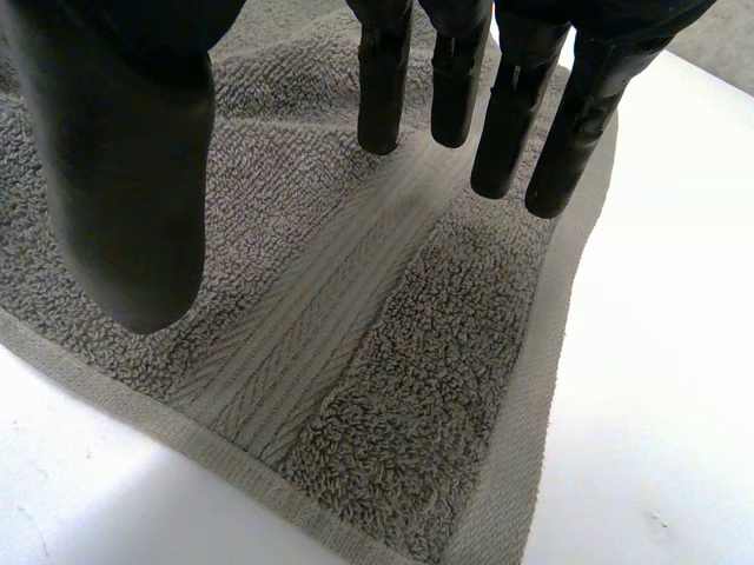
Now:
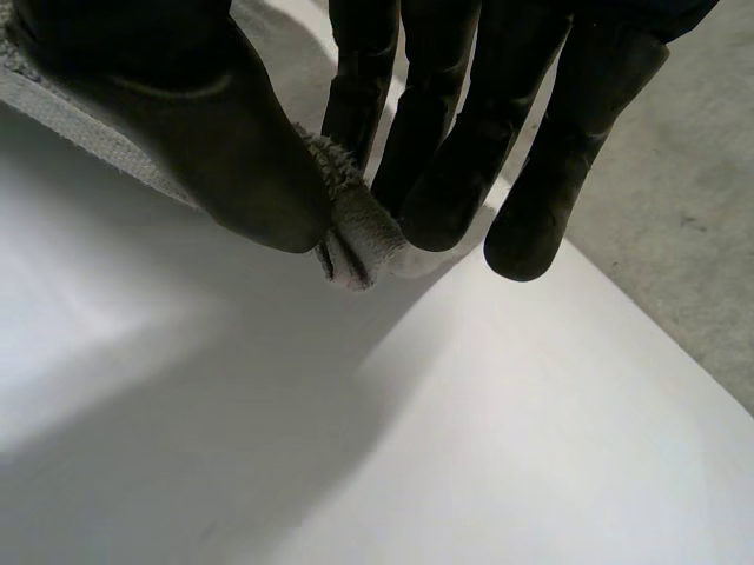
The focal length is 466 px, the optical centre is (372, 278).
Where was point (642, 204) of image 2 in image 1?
out of view
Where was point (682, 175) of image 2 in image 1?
out of view
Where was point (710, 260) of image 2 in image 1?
out of view
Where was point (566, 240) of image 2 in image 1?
[728, 85]
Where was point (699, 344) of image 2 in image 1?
out of view
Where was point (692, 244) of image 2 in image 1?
out of view
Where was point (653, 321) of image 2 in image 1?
out of view
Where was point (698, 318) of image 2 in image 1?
out of view
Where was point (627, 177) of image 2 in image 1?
out of view
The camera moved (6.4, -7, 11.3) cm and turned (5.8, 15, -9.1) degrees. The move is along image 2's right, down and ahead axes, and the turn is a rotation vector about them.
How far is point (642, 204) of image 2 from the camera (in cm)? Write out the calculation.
Same point in image 1: out of view, so can't triangulate
Depth by eye ≈ 53.8 cm
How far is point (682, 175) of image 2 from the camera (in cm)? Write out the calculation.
Same point in image 1: out of view, so can't triangulate
Depth by eye ≈ 51.1 cm
